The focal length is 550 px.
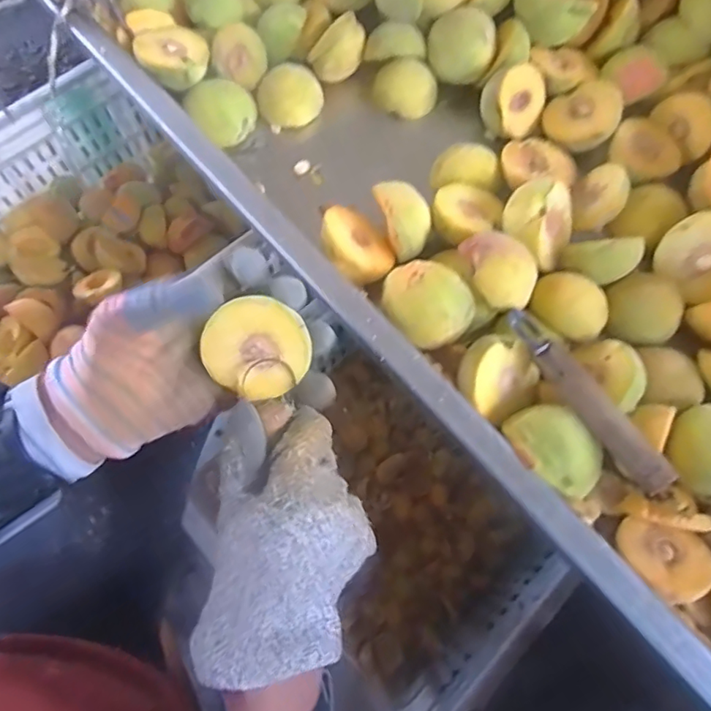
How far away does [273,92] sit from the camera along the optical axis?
461mm

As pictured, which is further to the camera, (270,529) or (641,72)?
(641,72)

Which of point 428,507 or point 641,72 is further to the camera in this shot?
point 428,507

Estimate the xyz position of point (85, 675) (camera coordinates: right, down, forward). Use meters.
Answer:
(-0.159, 0.190, 0.330)

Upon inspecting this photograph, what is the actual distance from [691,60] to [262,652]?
55.3cm

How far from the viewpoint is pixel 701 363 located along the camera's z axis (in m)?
0.380

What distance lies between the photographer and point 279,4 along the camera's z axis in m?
0.473

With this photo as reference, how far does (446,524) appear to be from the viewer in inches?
25.51

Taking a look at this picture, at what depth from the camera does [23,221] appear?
692 mm

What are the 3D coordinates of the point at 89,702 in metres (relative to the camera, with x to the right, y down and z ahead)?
(-0.144, 0.189, 0.303)

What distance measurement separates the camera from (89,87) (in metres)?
0.700

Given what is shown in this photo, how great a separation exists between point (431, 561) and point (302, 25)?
563 millimetres

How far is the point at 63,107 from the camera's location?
0.690m

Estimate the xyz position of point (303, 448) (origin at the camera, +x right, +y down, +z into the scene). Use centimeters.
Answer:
(-2.6, 4.8, 28.1)

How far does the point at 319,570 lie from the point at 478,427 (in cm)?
13.0

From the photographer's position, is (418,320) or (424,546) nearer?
(418,320)

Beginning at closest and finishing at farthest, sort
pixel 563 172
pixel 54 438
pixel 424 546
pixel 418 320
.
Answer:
pixel 54 438 → pixel 418 320 → pixel 563 172 → pixel 424 546

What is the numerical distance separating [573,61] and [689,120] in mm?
109

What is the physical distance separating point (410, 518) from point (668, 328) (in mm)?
368

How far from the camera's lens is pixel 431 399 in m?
0.342

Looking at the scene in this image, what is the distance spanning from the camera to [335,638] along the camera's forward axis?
0.910 ft

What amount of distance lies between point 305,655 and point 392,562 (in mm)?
388

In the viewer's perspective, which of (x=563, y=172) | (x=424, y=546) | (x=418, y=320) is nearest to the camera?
(x=418, y=320)
